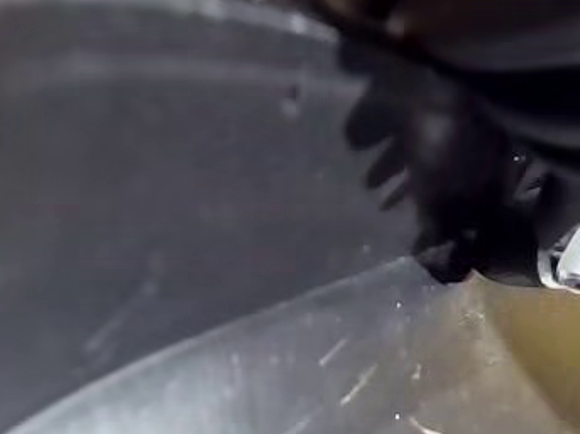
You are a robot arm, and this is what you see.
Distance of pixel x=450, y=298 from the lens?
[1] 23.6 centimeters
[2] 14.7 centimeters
[2]
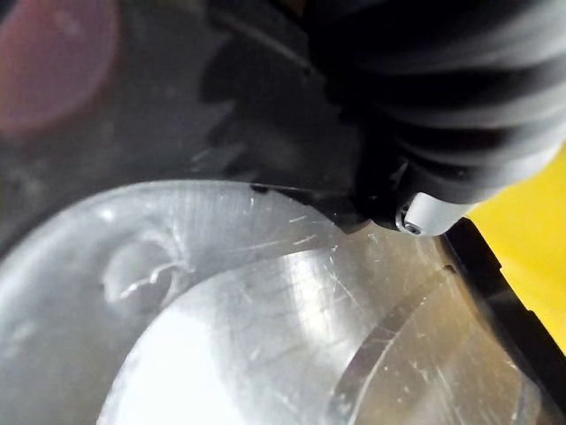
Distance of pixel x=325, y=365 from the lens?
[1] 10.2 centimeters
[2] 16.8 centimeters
[1]
